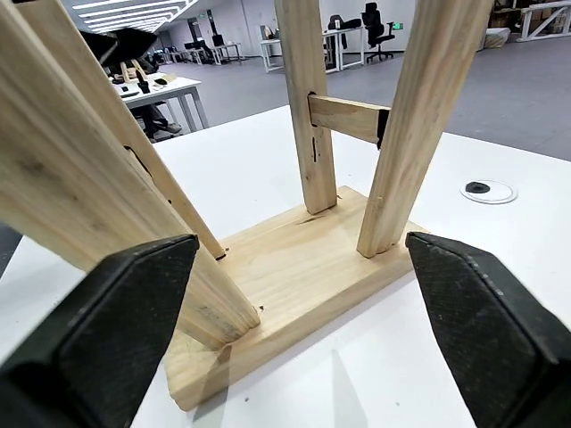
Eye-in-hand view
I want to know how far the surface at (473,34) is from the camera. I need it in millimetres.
I'd estimate 129 millimetres.
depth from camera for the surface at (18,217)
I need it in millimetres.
Close to 87 millimetres.
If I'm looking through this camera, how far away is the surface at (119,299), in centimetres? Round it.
It's 6 centimetres away.
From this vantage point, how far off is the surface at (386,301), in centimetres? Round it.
Close to 24 centimetres.
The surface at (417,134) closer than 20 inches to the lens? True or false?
true
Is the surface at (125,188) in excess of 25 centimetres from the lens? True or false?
false
